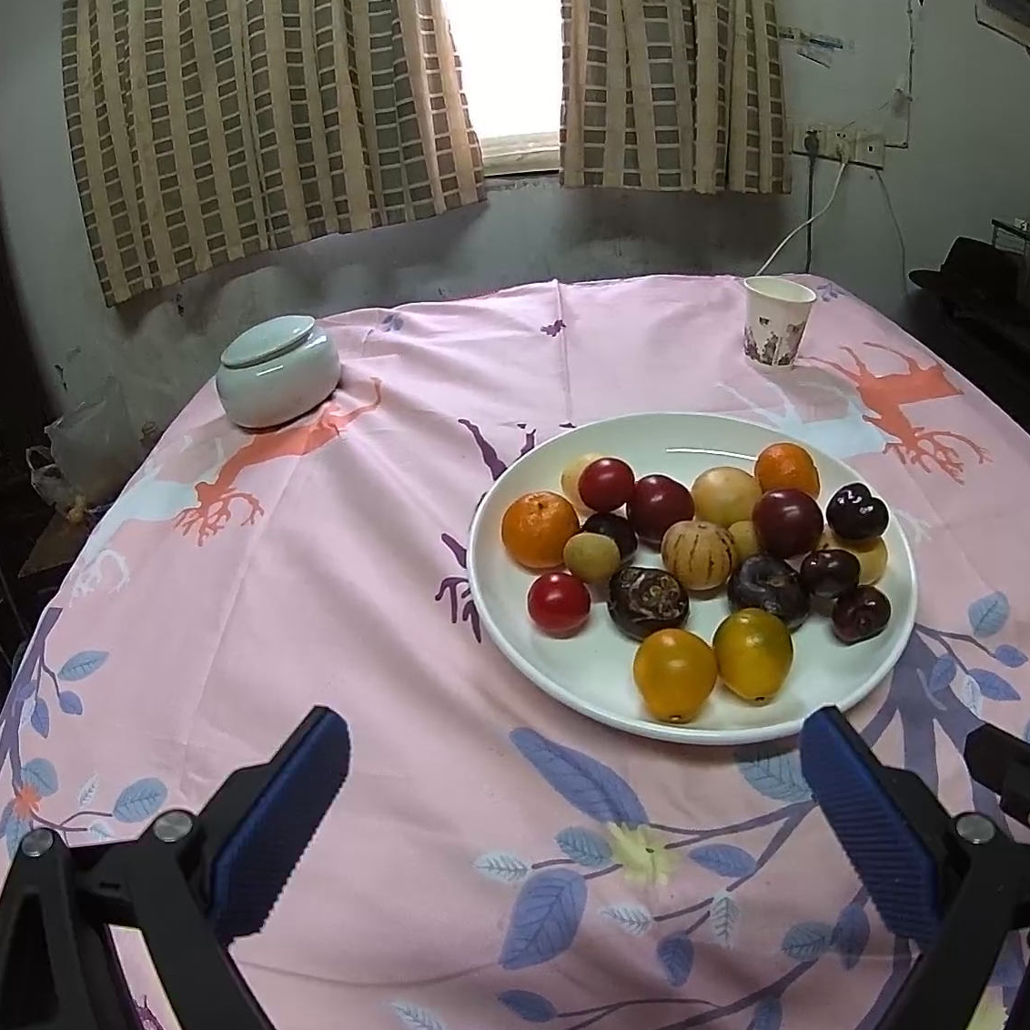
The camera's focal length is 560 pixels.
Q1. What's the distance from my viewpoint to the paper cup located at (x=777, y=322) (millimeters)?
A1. 467 millimeters

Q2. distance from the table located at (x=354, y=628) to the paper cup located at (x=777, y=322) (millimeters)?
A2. 440 millimeters

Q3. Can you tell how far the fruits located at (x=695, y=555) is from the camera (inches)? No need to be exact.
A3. 11 inches

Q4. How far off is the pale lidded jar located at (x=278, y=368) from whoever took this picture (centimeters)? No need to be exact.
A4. 47 centimeters

